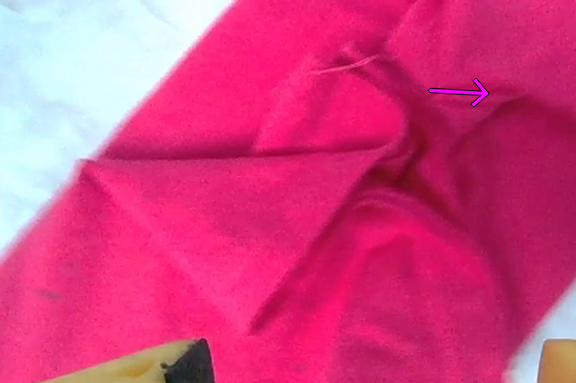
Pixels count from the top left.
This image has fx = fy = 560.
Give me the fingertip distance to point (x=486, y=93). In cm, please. 13.2
